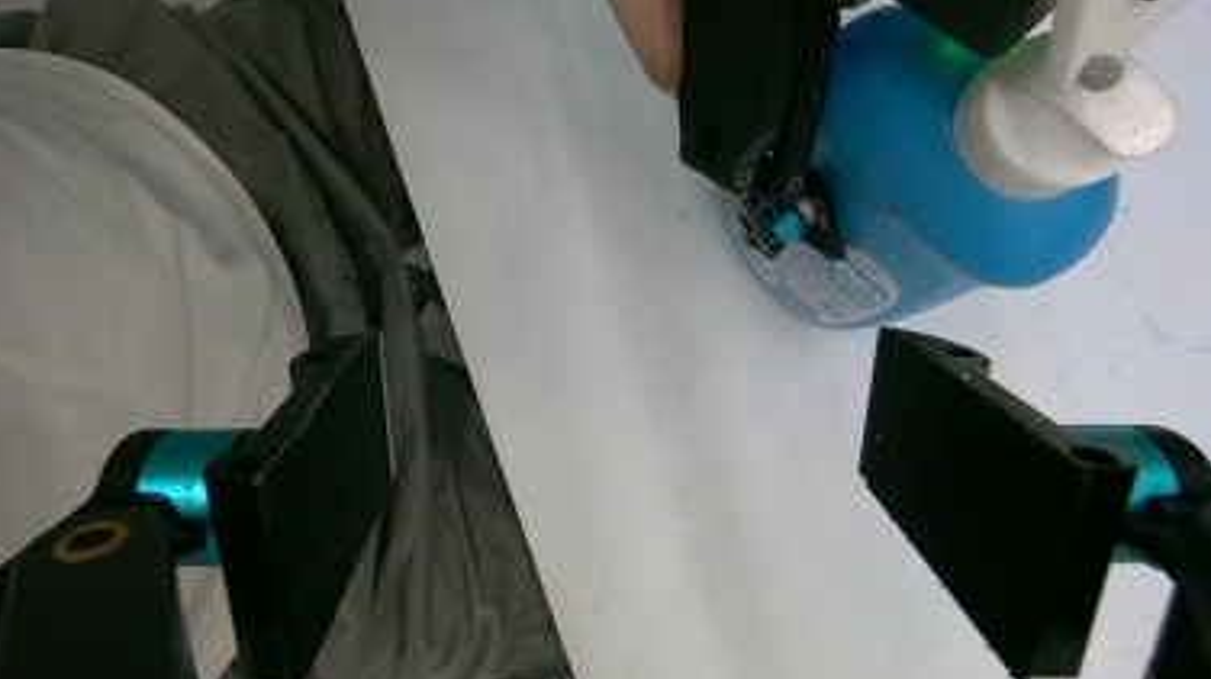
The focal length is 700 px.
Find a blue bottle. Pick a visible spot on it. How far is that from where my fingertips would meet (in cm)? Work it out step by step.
Where the fingertips would meet: at (608, 371), depth ~ 11.2 cm
Blue bottle: at (945, 239), depth ~ 17.2 cm
Ahead = object depth - fingertip depth = 17.2 - 11.2 = 6.0 cm
Right of the fingertips ~ 8.8 cm
Down from the fingertips ~ -2.9 cm
Straight-line distance = sqrt(ahead**2 + right**2 + down**2) = sqrt(6.0**2 + 8.8**2 + (-2.9)**2) = 11.0 cm
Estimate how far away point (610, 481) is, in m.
0.331
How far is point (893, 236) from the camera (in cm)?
18.9
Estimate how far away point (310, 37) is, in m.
0.397
